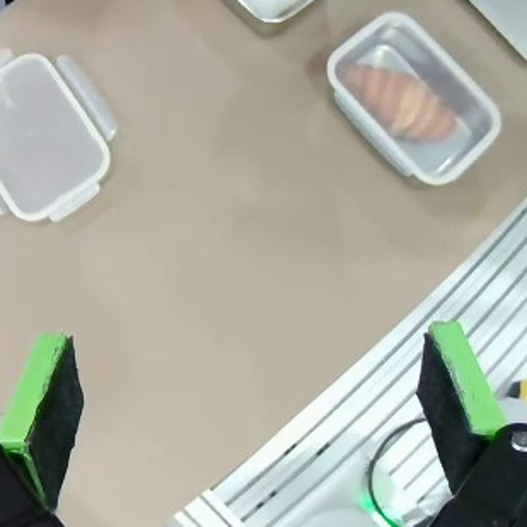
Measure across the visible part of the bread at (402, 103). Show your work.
Real span ≈ 12.3 cm
Edge pixels: (363, 65), (437, 138)
Span in the image = sqrt((437 - 363)^2 + (138 - 65)^2) = 104 px
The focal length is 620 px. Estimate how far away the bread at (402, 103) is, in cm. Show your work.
Distance = focal length * real span / span in the image = 620 * 12.3 / 104 = 73.3 cm
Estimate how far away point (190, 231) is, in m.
0.666
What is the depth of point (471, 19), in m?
0.763
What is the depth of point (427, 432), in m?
0.749
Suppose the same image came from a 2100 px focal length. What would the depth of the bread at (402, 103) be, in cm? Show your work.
Distance = focal length * real span / span in the image = 2100 * 12.3 / 104 = 248.4 cm
